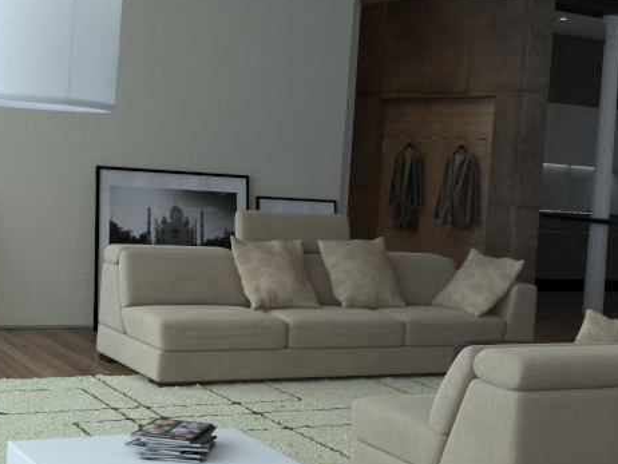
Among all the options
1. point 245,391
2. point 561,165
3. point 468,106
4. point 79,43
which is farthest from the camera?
point 561,165

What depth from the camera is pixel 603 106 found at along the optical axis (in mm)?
11264

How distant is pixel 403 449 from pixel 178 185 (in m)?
4.66

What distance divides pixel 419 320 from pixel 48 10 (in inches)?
191

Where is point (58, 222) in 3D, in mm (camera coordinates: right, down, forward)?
(-1729, -70, 8306)

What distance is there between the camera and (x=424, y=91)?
37.8 ft

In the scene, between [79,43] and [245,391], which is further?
[245,391]

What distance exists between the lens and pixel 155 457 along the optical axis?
4.26m

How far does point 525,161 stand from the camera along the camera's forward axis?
403 inches

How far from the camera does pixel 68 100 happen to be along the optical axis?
2656 millimetres

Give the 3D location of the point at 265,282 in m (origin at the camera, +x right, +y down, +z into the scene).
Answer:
(-0.25, 0.30, 7.05)

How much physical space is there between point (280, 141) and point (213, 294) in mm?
2307

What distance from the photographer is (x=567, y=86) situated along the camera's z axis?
13871 mm

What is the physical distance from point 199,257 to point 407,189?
4.93 m

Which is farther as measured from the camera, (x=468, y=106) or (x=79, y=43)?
(x=468, y=106)

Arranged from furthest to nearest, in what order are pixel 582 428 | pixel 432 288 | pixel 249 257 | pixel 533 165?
pixel 533 165 → pixel 432 288 → pixel 249 257 → pixel 582 428

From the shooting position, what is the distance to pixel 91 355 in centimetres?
736

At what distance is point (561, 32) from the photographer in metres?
13.6

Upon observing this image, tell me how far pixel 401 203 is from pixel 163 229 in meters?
3.75

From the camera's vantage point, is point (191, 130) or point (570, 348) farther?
point (191, 130)

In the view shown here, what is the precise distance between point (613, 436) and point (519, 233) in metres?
6.39

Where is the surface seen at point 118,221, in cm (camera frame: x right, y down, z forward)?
(-134, -8, 843)

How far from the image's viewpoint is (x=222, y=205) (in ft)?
29.0
